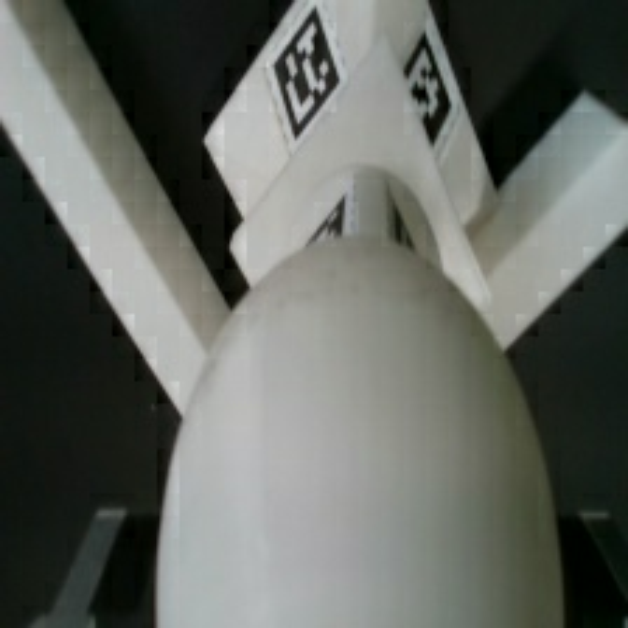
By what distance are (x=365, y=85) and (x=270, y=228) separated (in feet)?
0.119

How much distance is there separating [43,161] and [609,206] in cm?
20.4

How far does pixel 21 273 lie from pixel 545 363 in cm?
24.8

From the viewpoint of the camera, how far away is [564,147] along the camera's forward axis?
0.172 meters

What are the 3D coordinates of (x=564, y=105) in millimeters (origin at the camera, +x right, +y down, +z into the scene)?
(100, -47, 181)

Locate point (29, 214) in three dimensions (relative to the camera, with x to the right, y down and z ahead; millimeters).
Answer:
(-129, -24, 199)

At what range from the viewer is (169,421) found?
226mm

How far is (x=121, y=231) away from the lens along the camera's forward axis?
167mm

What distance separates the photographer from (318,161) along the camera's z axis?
12.8 centimetres

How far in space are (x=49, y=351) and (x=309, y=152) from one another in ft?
0.529

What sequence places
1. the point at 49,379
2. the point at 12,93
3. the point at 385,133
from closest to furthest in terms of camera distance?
the point at 385,133 < the point at 12,93 < the point at 49,379

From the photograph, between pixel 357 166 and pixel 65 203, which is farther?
pixel 65 203

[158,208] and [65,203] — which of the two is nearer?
[65,203]

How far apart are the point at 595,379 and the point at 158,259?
8.00 inches

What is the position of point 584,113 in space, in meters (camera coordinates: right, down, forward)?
(0.103, -0.043, 0.173)

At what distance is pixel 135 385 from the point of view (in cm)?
22.1

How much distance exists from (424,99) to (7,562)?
0.876ft

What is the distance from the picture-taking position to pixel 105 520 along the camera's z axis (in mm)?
80

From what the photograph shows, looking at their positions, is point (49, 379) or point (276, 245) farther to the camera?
point (49, 379)

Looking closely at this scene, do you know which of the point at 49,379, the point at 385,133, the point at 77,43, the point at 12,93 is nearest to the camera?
the point at 385,133

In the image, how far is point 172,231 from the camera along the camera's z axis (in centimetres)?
19.0

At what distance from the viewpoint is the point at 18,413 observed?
0.743ft

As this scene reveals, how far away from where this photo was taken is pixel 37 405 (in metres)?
0.225
